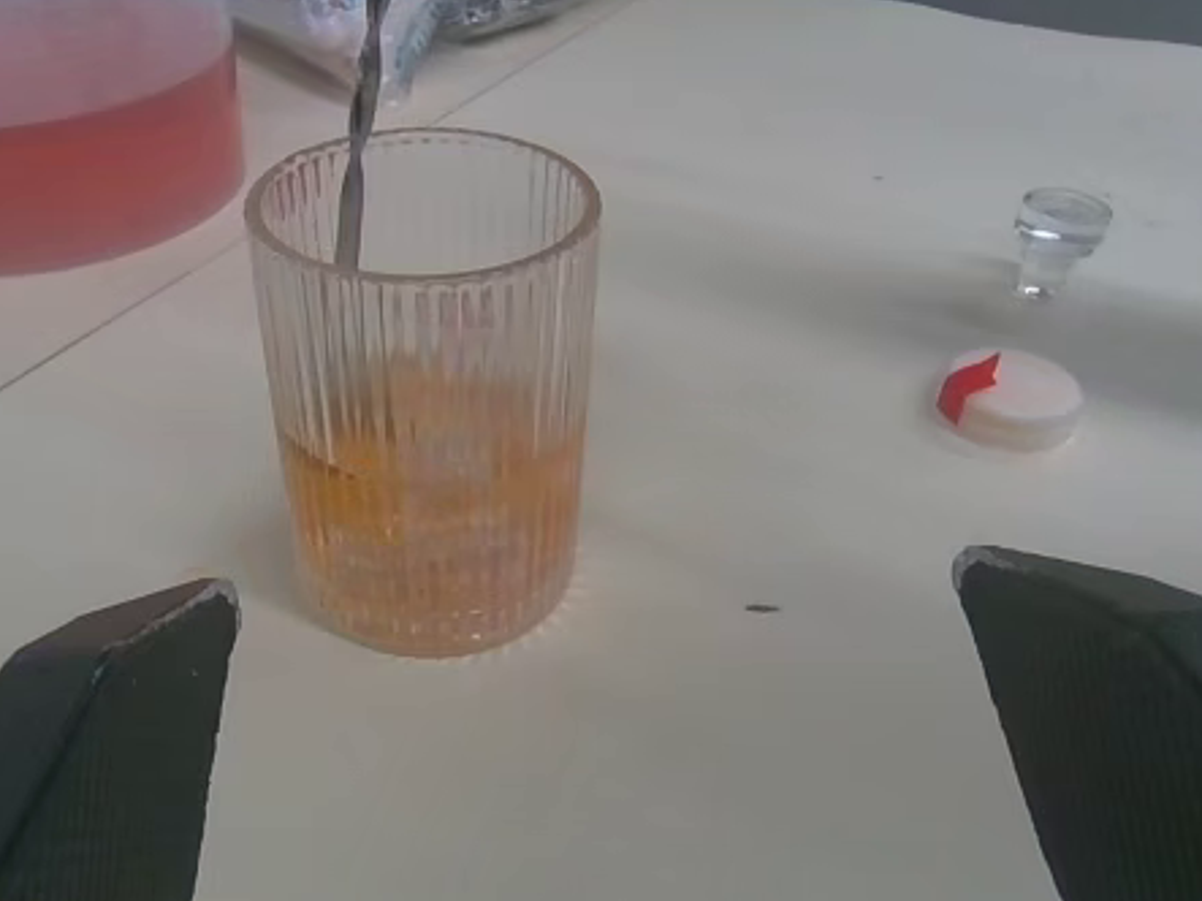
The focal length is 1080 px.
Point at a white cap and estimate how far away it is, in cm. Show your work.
Position in the image: (1010, 400)
Opposite edges: (943, 383), (1077, 416)
Size in the image = sqrt((1077 - 943)^2 + (416 - 383)^2) = 138 px
True size ≈ 3.7 cm
Depth = focal length * true size / size in the image = 1080 * 3.7 / 138 = 29.0 cm
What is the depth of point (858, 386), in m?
0.318
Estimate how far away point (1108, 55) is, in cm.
55.2
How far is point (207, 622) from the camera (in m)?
0.093
